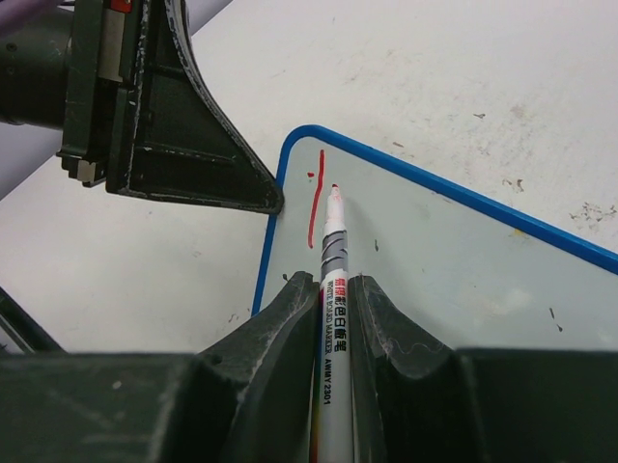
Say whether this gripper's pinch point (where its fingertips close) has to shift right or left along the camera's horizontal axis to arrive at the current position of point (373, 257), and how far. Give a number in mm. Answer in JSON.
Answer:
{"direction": "right", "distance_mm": 23}

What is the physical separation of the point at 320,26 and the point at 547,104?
0.323 m

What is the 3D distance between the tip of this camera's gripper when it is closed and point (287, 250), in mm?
99

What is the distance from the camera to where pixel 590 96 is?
40.5 centimetres

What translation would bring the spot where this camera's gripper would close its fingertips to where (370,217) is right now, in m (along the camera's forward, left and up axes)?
(0.053, -0.021, 0.025)

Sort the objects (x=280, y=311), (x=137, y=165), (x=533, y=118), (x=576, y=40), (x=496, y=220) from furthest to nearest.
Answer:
(x=576, y=40)
(x=533, y=118)
(x=137, y=165)
(x=496, y=220)
(x=280, y=311)

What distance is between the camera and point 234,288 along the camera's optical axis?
389 mm

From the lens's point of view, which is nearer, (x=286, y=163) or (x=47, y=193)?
(x=286, y=163)

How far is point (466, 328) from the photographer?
178 mm

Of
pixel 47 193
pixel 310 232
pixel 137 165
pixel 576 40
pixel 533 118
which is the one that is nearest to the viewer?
pixel 137 165

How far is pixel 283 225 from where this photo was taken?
0.244 metres

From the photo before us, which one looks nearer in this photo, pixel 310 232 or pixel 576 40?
pixel 310 232

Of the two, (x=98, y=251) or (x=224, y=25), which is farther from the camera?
(x=224, y=25)

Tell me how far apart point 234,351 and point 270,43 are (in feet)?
1.896

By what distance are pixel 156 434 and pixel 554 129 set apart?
1.506 ft

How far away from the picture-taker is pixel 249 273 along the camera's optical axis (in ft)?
1.290

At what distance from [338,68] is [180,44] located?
1.181 feet

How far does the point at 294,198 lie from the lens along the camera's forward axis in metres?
0.235

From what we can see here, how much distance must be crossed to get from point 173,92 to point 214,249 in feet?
0.755

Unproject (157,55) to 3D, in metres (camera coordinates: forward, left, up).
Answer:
(0.198, 0.069, 0.081)

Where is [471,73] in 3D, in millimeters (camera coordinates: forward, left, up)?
(461, -185, 180)

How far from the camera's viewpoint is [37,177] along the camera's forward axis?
1.790 ft

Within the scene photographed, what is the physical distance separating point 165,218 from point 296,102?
20.2 centimetres

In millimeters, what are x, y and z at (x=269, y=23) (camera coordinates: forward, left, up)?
(611, 56, 302)

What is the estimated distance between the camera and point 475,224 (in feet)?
0.551

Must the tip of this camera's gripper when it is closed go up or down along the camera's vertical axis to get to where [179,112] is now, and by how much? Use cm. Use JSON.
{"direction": "up", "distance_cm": 7.6}

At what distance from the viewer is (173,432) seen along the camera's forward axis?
1.17 inches
